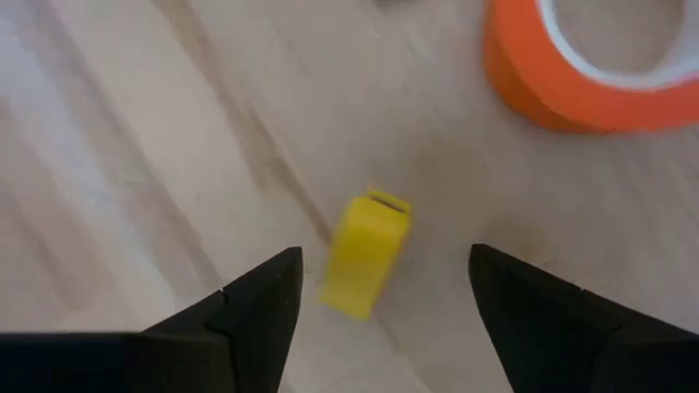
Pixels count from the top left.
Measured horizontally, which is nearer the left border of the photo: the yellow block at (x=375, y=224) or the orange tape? the yellow block
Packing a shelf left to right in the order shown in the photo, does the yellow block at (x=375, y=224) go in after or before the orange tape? before
